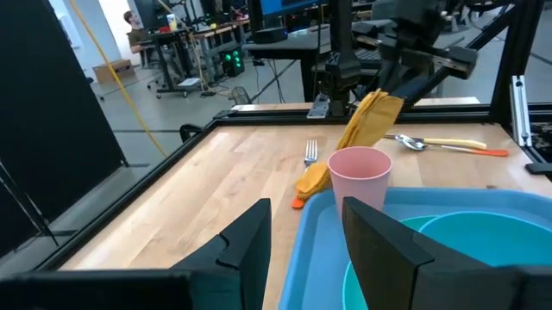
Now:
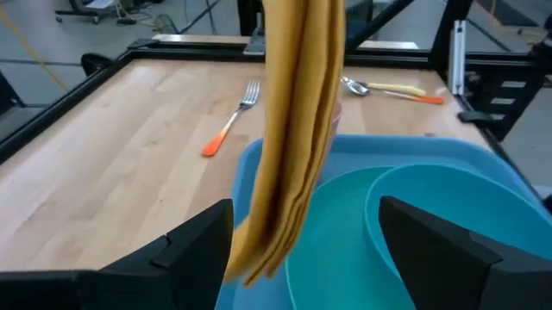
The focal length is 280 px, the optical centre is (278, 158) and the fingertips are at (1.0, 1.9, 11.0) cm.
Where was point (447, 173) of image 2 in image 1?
[497, 221]
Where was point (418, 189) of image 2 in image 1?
[469, 236]
